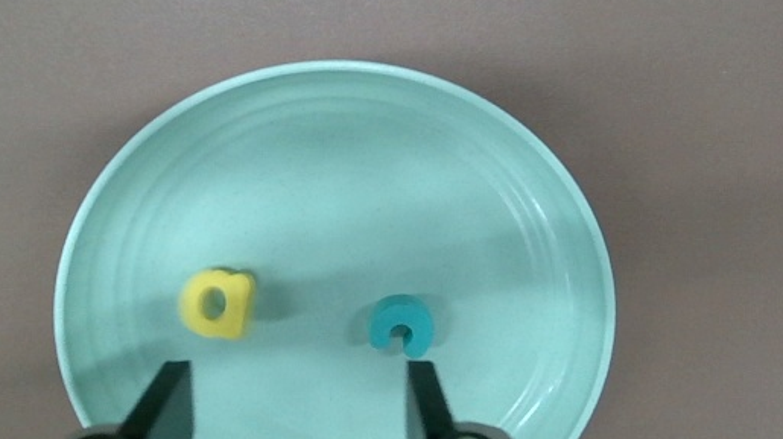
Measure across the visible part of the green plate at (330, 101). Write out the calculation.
Physical span ≈ 19.2 cm
Edge pixels: (55, 292), (613, 292)
Apparent span = 613 - 55 = 558 px
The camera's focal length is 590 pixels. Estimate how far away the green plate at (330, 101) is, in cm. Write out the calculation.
Distance from the camera = focal length · physical span / apparent span = 590 · 19.2 / 558 = 20.3 cm
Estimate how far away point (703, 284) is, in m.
0.233
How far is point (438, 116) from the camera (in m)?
0.201
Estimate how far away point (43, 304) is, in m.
0.231
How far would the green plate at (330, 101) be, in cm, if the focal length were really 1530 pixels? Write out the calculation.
Distance from the camera = focal length · physical span / apparent span = 1530 · 19.2 / 558 = 52.6 cm
